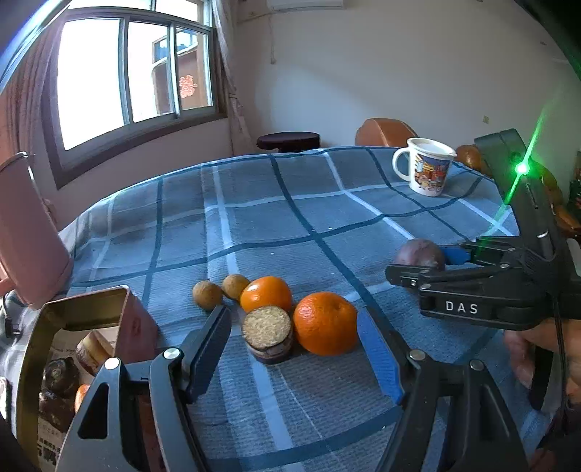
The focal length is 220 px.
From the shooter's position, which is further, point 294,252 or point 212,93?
point 212,93

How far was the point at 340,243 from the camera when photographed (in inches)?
9.90

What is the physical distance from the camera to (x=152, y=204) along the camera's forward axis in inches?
12.03

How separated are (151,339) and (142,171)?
1368 mm

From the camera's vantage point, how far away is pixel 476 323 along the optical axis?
8.4 centimetres

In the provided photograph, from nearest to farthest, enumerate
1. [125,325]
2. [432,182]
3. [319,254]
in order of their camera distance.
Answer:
[125,325]
[319,254]
[432,182]

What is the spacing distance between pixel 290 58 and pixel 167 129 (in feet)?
5.056

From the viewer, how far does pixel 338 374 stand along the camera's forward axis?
0.132m

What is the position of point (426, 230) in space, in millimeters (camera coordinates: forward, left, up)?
(266, -183, 27)

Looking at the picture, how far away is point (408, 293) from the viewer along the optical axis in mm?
184

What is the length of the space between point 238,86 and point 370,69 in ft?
4.676

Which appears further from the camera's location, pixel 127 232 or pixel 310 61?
pixel 310 61

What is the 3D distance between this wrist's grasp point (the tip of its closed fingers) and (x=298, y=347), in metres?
0.041

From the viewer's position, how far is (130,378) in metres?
0.058

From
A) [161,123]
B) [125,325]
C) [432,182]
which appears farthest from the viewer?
[161,123]

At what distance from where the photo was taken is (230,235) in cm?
26.2

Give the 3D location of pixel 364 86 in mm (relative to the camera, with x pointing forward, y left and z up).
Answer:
(1763, -750, 1700)

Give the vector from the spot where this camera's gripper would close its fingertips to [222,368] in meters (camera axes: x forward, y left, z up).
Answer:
(0.009, 0.050, -0.051)

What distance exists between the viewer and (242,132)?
82.50 inches

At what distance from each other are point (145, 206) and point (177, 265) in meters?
0.154

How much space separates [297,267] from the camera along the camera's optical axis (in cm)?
22.2

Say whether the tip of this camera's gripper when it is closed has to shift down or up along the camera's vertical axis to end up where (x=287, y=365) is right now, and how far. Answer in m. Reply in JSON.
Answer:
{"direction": "down", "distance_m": 0.045}

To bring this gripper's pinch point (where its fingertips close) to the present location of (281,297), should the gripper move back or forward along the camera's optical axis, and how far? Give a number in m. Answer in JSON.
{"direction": "forward", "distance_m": 0.030}

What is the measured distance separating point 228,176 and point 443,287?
33.9 centimetres

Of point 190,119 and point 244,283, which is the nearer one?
point 244,283

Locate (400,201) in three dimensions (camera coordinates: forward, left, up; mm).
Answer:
(340, -182, 83)

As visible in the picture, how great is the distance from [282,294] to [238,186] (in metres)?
0.237
